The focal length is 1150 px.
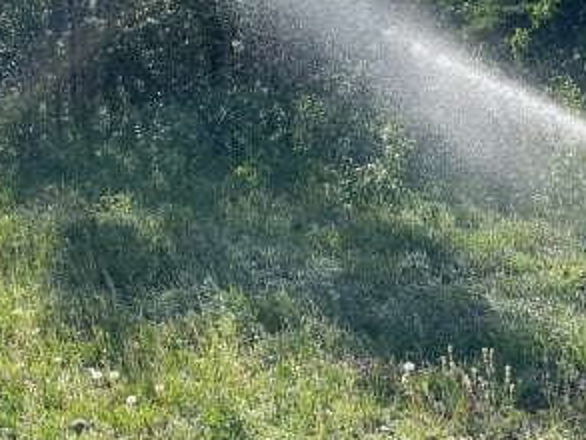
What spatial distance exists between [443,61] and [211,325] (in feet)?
30.7

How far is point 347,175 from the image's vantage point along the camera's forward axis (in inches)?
413

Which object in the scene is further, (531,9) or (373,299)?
(531,9)

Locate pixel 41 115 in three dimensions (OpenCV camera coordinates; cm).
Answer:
(-284, -121, 1372)

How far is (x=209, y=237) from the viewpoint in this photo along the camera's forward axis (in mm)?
8306

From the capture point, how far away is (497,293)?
278 inches

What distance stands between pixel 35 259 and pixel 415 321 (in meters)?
2.58

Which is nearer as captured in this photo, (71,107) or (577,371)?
(577,371)

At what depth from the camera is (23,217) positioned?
29.2ft

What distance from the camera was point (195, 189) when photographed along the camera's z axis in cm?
1033

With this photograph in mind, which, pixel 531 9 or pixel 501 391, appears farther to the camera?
pixel 531 9

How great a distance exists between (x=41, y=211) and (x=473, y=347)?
14.3 feet

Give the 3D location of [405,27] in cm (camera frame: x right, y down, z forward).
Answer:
(160, -278, 1648)

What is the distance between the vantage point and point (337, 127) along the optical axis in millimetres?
11990

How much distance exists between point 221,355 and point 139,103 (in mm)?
9292

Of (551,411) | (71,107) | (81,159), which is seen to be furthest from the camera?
(71,107)

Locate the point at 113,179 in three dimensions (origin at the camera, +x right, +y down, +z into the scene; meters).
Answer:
(-1.63, -0.38, 10.93)

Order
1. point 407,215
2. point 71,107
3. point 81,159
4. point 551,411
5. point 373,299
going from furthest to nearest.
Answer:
point 71,107 → point 81,159 → point 407,215 → point 373,299 → point 551,411

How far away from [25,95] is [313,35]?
361 cm

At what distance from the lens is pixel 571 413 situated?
5.11m

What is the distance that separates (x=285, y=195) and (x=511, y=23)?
7935mm

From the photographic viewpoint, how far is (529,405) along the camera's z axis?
532cm

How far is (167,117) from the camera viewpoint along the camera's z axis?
13088 mm
